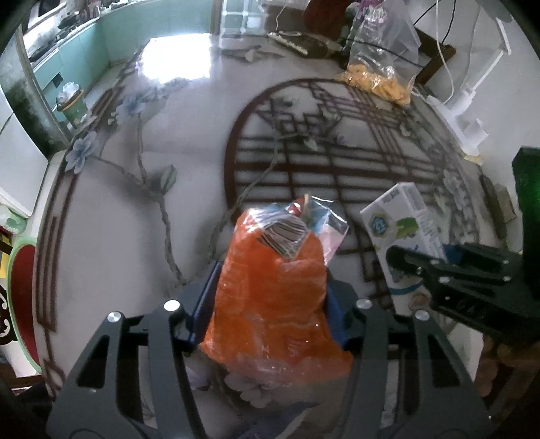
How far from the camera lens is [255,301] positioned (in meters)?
0.09

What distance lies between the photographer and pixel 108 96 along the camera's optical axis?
218 millimetres

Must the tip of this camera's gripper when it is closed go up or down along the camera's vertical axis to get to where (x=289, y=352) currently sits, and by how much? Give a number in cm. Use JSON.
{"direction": "down", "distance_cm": 4.0}

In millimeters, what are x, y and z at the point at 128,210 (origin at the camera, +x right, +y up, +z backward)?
(-128, 2, -157)

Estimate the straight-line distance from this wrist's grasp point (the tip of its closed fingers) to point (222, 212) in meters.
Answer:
0.07

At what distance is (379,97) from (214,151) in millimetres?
341

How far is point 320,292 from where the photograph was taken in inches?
3.63

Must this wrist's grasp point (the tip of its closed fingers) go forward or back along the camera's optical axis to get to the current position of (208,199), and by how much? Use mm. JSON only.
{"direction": "forward", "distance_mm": 45}

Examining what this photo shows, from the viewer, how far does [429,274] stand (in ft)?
0.33

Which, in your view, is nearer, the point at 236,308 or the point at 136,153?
the point at 236,308

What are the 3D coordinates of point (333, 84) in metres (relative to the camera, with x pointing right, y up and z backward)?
(0.112, 0.224, -0.302)

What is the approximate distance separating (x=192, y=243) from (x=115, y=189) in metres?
0.10

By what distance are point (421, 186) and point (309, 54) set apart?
32.2 centimetres

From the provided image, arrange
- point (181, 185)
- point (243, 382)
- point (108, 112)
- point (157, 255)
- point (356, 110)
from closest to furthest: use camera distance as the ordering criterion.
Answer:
1. point (243, 382)
2. point (157, 255)
3. point (181, 185)
4. point (108, 112)
5. point (356, 110)

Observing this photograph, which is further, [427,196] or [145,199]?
[427,196]

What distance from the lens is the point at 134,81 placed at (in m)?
0.24

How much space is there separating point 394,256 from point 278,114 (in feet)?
0.67

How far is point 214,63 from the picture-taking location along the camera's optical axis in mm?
278

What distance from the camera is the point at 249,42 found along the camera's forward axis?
342mm

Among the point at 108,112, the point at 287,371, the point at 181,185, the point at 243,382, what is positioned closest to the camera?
the point at 287,371

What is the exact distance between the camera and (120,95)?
0.723 feet

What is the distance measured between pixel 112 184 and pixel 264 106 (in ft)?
0.66

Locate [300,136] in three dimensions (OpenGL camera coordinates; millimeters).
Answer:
(35, 86, -225)

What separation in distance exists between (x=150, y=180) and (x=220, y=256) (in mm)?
101

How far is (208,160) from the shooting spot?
7.55 inches

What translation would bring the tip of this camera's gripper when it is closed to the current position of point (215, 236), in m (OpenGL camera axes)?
(-0.043, 0.015, -0.032)

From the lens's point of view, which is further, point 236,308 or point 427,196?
point 427,196
